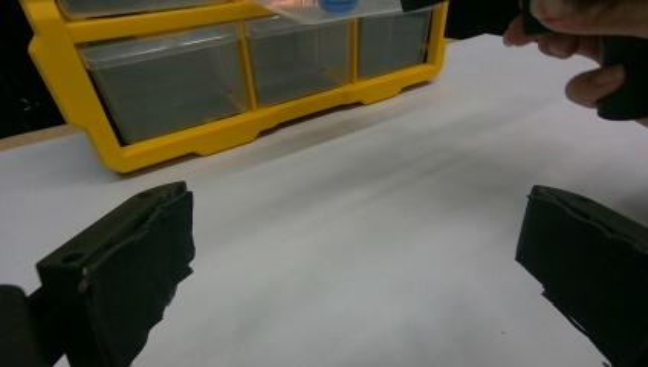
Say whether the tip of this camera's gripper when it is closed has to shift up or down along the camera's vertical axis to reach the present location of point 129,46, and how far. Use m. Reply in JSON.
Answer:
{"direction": "up", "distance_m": 0.107}

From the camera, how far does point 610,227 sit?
6.6 centimetres

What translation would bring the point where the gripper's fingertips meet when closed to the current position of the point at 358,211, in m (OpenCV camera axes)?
(0.015, 0.012, 0.124)

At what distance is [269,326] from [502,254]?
143mm

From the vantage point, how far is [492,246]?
0.205m

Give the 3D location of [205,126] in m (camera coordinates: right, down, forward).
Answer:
(-0.108, -0.052, 0.301)

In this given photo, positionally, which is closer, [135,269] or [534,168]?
[135,269]

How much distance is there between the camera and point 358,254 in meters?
0.205

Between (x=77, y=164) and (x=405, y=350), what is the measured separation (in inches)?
12.57

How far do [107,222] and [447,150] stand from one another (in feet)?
0.922

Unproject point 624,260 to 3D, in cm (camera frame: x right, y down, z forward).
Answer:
(5.7, 1.4, 6.2)

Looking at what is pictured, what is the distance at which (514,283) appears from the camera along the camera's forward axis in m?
0.183

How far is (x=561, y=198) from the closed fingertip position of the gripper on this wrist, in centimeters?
5.9

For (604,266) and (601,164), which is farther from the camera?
(601,164)

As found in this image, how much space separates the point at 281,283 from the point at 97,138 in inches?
7.31

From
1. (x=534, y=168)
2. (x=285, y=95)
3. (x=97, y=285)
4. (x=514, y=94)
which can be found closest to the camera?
(x=97, y=285)

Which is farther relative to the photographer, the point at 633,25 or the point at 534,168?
the point at 534,168

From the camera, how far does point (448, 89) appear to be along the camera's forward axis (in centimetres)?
41.8

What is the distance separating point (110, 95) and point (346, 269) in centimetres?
22.1

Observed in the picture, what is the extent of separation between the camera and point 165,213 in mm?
78

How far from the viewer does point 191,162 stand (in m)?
0.299

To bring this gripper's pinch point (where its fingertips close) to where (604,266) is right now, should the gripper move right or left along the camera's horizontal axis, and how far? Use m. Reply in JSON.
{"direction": "right", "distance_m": 0.046}

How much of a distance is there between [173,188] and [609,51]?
0.756 feet

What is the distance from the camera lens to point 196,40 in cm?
25.8

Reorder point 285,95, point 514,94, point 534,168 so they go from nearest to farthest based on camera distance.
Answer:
point 534,168 < point 285,95 < point 514,94

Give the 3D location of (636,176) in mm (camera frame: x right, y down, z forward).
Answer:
(244, -6, 257)

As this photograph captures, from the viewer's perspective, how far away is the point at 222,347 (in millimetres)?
160
